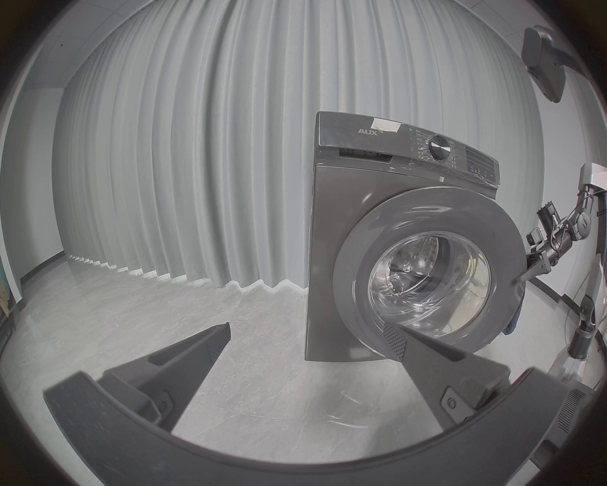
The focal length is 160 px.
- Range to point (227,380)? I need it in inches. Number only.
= 19.0
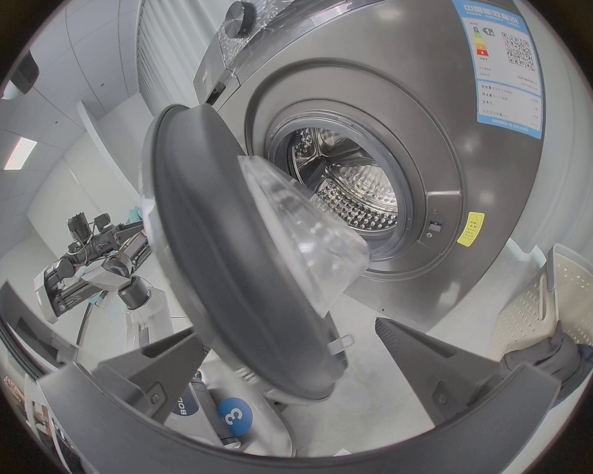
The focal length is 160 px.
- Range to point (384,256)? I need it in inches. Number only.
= 11.4
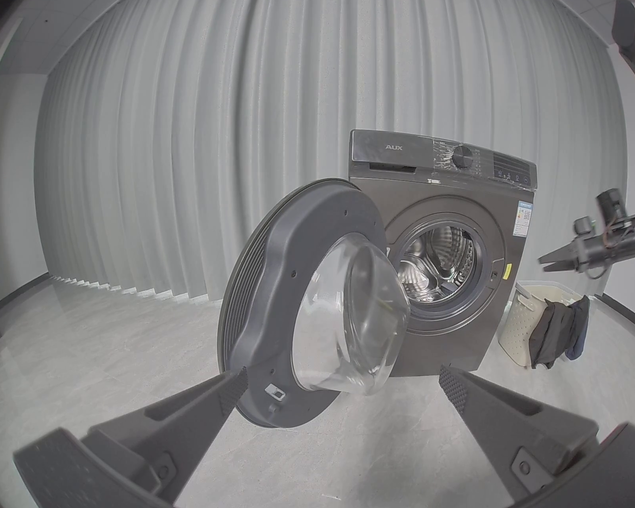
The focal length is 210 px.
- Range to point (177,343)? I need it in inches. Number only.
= 34.7
